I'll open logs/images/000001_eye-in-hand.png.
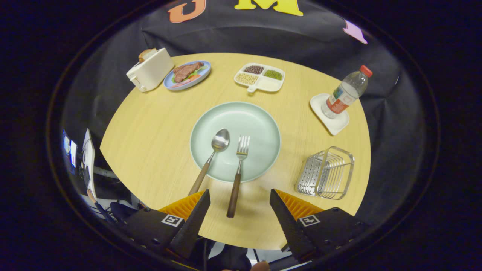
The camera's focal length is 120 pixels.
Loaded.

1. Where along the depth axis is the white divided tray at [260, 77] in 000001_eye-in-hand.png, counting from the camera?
0.35 metres from the camera.
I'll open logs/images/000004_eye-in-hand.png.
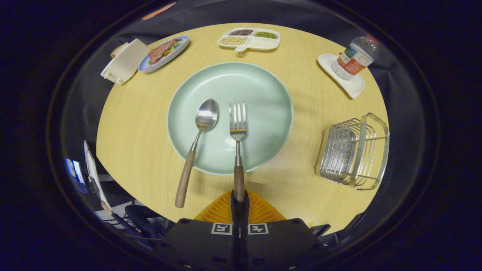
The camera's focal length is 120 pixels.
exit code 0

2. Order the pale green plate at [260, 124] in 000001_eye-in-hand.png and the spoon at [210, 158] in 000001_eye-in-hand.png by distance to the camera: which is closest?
The spoon, I think.
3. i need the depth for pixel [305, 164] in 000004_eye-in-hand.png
About 0.17 metres.
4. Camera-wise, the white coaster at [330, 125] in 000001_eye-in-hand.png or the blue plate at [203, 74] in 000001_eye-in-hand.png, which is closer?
The white coaster sits closer.
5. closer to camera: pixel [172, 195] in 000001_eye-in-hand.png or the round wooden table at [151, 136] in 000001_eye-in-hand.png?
I'd say pixel [172, 195] in 000001_eye-in-hand.png.
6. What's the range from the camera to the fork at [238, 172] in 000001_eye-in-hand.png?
Maybe 0.24 metres.
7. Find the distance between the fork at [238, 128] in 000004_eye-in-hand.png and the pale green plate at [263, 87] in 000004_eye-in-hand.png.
They're about 0.09 metres apart.
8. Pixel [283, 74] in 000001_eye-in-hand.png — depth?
About 0.37 metres from the camera.
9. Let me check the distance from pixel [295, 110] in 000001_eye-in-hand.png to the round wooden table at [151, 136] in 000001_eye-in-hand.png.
The distance is about 0.44 metres.
